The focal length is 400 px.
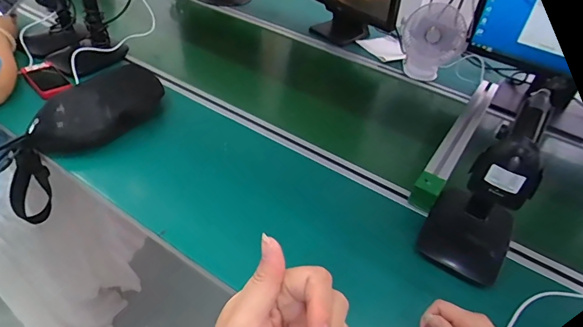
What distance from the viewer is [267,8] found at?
1.51m

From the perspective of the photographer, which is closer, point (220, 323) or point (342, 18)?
point (220, 323)

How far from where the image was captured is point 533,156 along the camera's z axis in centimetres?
43.4

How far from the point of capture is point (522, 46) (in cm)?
81.3

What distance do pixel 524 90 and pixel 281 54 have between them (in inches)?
29.07

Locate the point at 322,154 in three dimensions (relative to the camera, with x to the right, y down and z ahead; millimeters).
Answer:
(59, -17, 766)

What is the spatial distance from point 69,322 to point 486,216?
108.2 centimetres

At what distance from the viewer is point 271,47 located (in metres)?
1.37

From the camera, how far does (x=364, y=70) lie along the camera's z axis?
1134 mm

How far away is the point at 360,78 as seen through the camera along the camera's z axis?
116.4 cm

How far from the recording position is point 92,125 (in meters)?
0.69

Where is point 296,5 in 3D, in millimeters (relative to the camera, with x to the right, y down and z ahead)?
(19, -558, 1399)

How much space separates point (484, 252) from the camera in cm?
57.2

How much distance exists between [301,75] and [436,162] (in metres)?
0.63

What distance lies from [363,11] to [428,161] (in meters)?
0.52

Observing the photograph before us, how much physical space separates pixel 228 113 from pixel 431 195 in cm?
45.4

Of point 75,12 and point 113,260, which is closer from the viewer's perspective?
point 75,12

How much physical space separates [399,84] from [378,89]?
8.6 cm

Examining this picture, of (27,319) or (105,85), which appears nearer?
(105,85)

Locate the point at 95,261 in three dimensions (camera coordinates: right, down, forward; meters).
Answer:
(-0.583, 0.290, 1.174)

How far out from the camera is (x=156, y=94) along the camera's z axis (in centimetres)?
83.1

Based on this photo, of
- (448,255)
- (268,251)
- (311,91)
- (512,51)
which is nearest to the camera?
(268,251)

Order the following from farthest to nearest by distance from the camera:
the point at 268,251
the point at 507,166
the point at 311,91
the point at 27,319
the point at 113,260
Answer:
the point at 311,91
the point at 113,260
the point at 27,319
the point at 507,166
the point at 268,251
